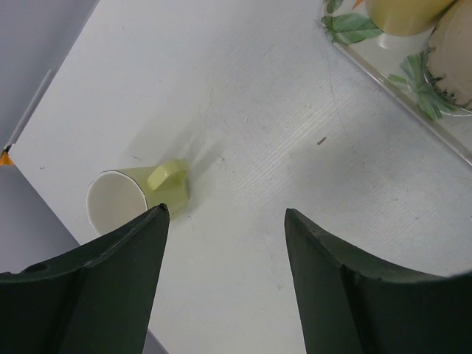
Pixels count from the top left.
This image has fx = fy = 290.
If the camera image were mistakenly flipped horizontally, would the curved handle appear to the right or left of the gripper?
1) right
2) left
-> 1)
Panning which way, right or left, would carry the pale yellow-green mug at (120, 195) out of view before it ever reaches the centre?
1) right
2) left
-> 1)
